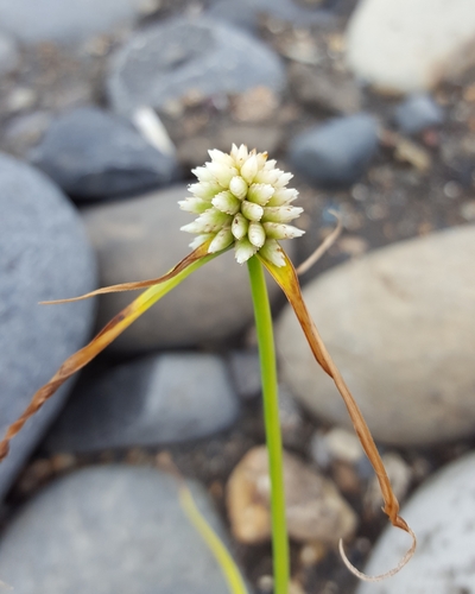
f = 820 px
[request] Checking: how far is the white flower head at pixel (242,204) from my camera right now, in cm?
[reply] 8.7
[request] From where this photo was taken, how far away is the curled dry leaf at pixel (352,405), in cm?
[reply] 8.2
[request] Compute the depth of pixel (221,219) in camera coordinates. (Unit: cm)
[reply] 8.7
